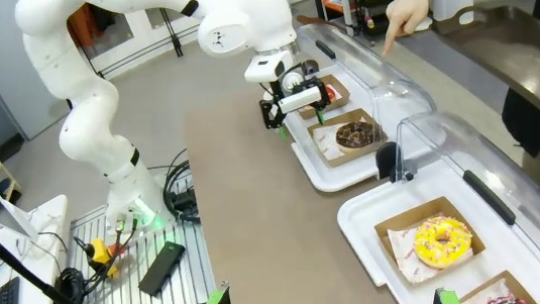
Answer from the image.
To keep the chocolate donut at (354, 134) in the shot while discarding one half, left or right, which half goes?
left
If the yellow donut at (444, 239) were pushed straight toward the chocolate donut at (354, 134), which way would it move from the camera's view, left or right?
left
